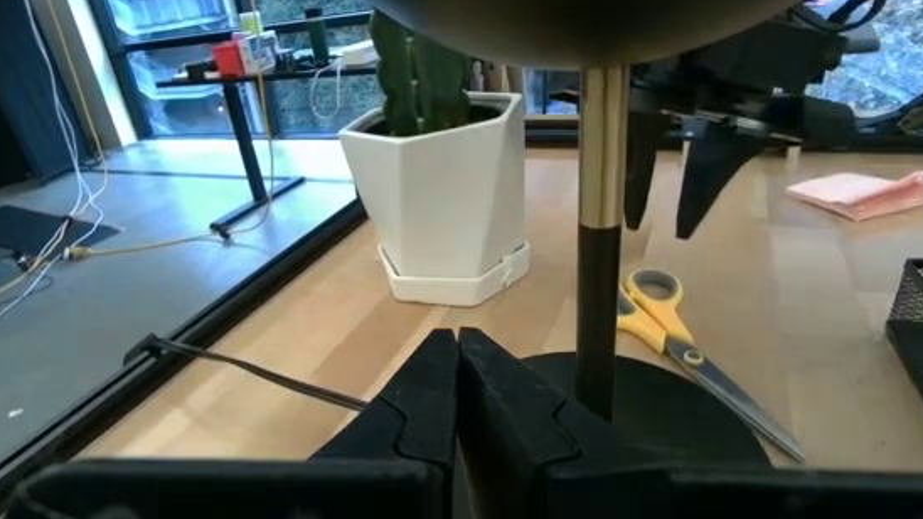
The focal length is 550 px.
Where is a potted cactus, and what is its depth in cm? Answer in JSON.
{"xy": [432, 147], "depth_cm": 36.8}
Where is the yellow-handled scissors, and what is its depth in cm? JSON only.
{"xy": [649, 299], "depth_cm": 39.5}
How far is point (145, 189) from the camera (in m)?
3.772
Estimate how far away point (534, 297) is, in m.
0.432
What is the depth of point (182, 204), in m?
3.379
